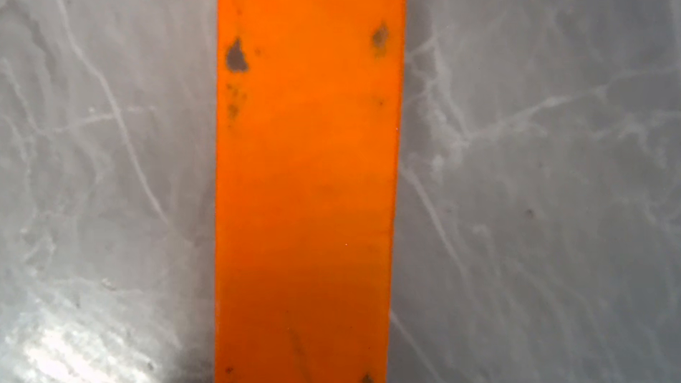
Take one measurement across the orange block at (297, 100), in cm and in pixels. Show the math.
Physical size: about 2.9 cm
Edges: (217, 99), (401, 102)
Size in pixels = sqrt((401 - 217)^2 + (102 - 99)^2) = 184 px
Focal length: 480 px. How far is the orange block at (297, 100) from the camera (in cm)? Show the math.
Depth = focal length * physical size / size in pixels = 480 * 2.9 / 184 = 7.6 cm
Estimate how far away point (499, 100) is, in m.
0.089
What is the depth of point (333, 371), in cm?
8.1
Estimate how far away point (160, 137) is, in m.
0.090
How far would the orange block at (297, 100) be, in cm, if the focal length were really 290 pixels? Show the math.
Depth = focal length * physical size / size in pixels = 290 * 2.9 / 184 = 4.6 cm
